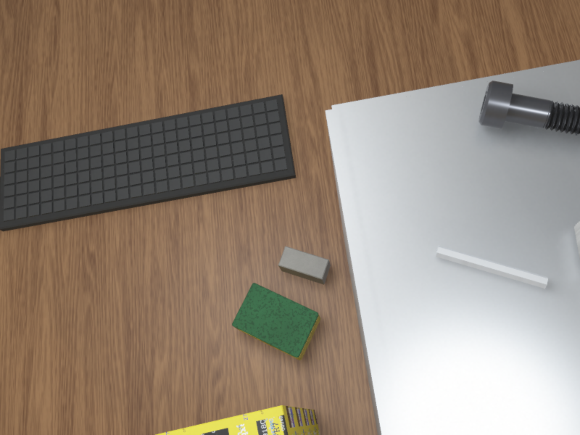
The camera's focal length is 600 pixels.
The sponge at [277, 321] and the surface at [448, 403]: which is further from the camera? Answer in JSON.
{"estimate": "sponge at [277, 321]"}
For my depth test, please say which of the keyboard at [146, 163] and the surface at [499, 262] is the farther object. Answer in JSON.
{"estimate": "keyboard at [146, 163]"}
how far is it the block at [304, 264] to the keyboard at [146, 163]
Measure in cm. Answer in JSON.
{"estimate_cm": 28.1}
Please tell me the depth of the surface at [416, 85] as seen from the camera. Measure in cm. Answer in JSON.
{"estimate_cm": 86.3}
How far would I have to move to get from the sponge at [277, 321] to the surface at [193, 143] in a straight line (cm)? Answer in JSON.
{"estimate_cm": 29.0}
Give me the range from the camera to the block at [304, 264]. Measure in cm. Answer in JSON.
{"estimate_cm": 76.5}
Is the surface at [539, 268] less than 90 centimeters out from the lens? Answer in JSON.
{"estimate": true}
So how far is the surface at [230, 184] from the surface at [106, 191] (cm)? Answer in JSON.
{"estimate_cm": 18.0}
